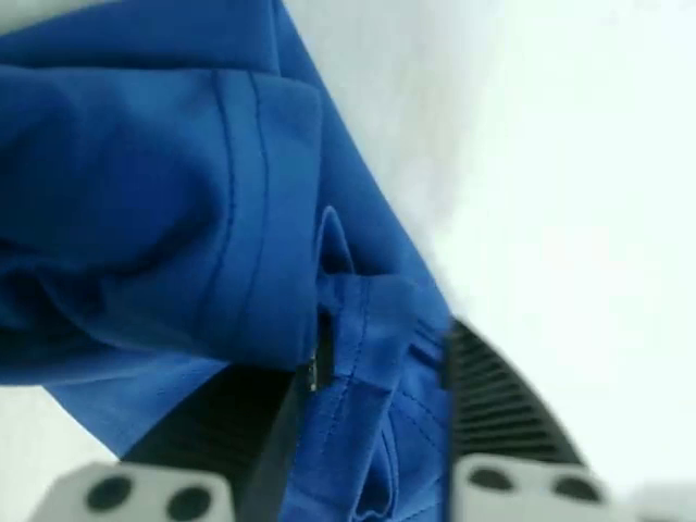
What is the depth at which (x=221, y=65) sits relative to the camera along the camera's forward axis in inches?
4.54

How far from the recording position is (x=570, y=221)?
0.145 meters

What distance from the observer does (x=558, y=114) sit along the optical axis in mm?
134

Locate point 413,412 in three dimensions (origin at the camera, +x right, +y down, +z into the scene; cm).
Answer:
(1.6, 4.5, 14.4)

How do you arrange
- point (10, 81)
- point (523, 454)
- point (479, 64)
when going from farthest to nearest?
point (479, 64), point (10, 81), point (523, 454)

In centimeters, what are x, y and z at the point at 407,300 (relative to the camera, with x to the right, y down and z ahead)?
(1.3, 1.1, 13.1)

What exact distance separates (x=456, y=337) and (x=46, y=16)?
12.6 cm

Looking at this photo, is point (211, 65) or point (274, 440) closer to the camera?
point (274, 440)

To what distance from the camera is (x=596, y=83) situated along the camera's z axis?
0.434 feet

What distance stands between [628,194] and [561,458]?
0.303 feet

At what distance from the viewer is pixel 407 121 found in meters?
0.132

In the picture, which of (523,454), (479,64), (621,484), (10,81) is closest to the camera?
(523,454)

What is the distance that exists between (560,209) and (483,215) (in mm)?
23

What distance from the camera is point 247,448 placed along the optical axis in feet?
0.281

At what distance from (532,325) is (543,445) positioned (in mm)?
76

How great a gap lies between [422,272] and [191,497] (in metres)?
0.086

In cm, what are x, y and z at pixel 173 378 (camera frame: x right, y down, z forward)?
(-5.3, 3.4, 14.1)

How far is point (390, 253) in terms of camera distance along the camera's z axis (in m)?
0.133

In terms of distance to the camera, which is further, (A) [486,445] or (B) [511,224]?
(B) [511,224]

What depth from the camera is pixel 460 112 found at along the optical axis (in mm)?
133

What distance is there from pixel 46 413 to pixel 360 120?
0.134m

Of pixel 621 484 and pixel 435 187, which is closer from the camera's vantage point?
pixel 435 187

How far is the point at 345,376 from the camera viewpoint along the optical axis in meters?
0.133
